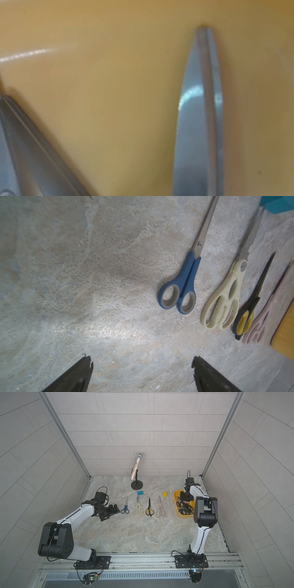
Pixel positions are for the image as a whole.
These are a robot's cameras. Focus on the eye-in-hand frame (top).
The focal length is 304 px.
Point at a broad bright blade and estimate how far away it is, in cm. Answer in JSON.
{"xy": [198, 159], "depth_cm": 8.8}
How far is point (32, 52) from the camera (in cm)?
9.4
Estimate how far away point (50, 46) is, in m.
0.093
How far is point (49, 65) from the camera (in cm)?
9.5
